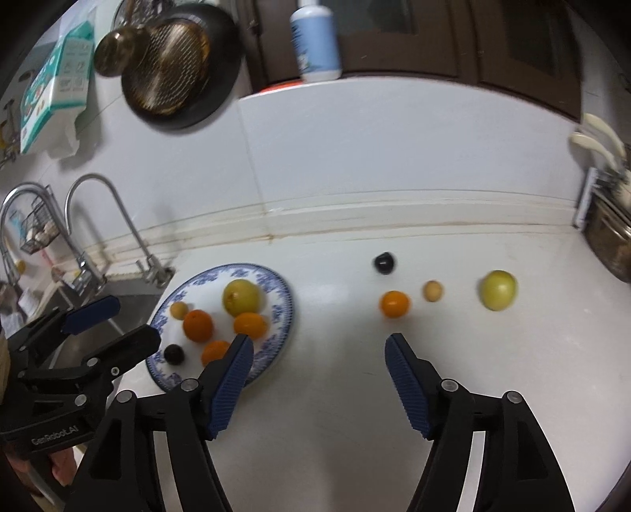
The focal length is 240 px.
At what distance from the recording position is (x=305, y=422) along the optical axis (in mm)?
193

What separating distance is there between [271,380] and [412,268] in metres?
0.233

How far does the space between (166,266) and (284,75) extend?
41.9cm

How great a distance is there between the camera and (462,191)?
353 mm

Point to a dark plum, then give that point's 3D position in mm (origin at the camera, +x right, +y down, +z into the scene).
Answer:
[385, 263], at (85, -11, 307)

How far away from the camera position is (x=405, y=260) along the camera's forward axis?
0.336m

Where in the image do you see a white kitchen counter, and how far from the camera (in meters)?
(335, 394), 0.211 meters

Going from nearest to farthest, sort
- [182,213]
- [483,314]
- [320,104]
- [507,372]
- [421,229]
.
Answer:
[507,372] → [483,314] → [320,104] → [421,229] → [182,213]

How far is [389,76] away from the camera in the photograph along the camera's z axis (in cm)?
28.3

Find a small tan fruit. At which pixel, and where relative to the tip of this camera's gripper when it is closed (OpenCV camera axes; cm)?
(433, 290), offset (13.2, -1.4, 13.2)

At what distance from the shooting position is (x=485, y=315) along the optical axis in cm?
24.3

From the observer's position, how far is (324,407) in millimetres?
202

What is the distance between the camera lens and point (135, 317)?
349 millimetres

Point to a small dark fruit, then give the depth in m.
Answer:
(174,353), 0.241 m

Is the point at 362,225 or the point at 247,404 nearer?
the point at 247,404

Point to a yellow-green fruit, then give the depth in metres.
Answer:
(241, 296), 0.269 metres

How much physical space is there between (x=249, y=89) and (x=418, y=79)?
0.264 metres

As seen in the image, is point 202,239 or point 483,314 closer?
point 483,314

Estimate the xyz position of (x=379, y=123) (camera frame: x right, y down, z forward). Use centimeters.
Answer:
(8.7, -21.4, 29.7)

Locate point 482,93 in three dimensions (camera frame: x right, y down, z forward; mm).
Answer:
(251, -273, 231)

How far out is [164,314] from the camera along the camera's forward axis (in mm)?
305

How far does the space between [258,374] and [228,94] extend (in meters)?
0.367

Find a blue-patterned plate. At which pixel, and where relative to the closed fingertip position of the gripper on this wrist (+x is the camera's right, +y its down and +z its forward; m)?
[282,303], offset (-0.045, 0.003, 0.162)
